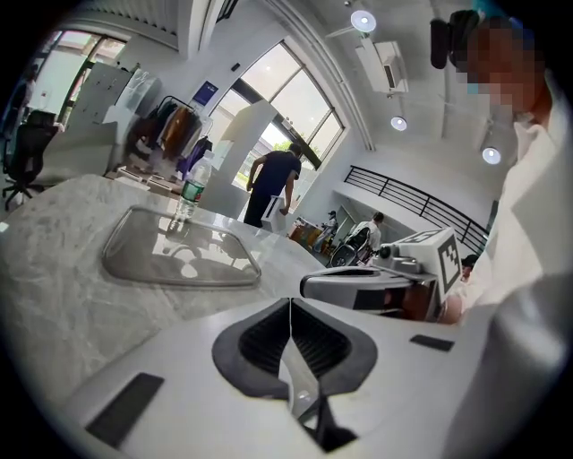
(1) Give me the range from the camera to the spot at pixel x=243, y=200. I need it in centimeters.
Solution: 188.6 cm.
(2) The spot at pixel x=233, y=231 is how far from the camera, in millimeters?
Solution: 530 mm.
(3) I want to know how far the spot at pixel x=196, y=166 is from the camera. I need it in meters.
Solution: 0.342 m.
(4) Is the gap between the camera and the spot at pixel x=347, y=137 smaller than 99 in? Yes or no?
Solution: No.
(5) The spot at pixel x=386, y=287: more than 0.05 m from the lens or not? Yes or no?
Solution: Yes.
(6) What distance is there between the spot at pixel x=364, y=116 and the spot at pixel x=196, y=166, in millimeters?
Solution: 5833 mm.
